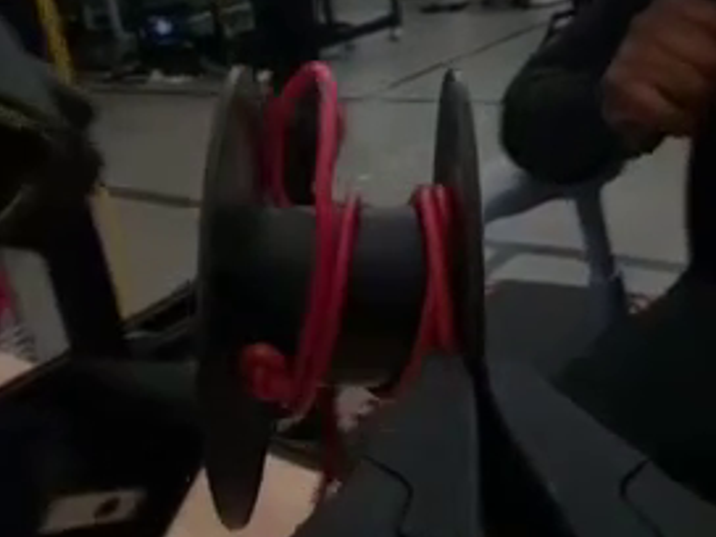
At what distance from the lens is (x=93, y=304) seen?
0.65 metres

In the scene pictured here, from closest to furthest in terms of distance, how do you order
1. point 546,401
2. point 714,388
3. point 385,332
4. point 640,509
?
point 640,509
point 546,401
point 385,332
point 714,388

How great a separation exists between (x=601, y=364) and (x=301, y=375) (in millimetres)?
771

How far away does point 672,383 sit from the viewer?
0.78 m

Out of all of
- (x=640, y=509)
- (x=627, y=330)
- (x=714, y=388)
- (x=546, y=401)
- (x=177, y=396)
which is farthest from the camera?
(x=627, y=330)

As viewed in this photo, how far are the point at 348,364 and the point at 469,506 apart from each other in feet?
0.22

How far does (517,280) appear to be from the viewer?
8.297 ft

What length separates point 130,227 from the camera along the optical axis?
3.52m

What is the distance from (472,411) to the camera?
87 millimetres

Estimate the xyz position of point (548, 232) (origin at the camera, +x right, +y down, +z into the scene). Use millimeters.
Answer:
(647, -121, 2853)

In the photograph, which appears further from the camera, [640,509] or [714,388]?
[714,388]

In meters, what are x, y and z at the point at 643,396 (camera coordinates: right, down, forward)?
(0.265, 0.118, 0.779)

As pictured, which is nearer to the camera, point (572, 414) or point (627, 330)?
point (572, 414)

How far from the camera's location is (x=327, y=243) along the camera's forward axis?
12.9 cm

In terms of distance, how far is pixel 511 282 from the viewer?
2.52 meters

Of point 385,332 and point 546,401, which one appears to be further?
point 385,332

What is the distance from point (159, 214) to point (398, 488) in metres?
3.65

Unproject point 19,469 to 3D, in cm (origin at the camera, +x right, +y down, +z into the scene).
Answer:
(-5.8, 3.5, 15.0)

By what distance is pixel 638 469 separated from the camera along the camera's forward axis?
7.2cm

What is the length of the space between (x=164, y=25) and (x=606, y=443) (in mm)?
5658

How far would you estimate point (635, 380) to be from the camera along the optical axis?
805mm

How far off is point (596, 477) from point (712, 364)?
78.7 cm

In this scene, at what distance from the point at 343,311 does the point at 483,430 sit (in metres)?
0.05
